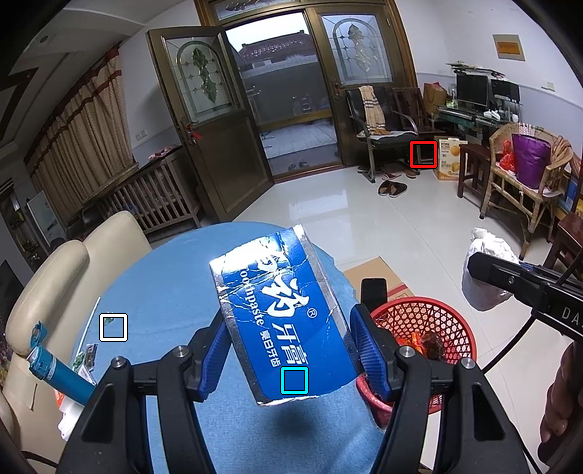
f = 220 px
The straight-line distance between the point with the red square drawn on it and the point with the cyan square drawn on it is 2.97 m.
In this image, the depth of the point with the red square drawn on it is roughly 2.25 m.
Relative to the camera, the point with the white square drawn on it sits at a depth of 0.51 m.
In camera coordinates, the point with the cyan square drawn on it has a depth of 0.10 m.
